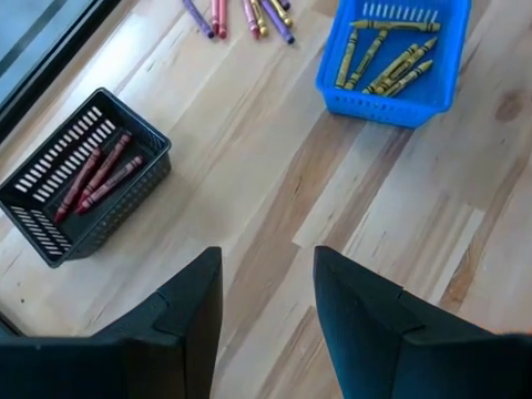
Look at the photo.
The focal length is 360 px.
Please say if the red crayon near (104, 190) is on the left or right of the tool.
Answer: left
Please say if the black basket near (30, 194) is on the left or right of the tool.
Answer: left
Please say if the yellow crayon near (372, 50) is on the left or right of the tool.
Answer: right
Please say if the blue basket near (407, 110) is on the left or right of the tool.
Answer: right
How much do I need to move up or down, in my own frame, to center the gripper on the yellow crayon near (372, 50) in centimeters?
Answer: 7.8cm up
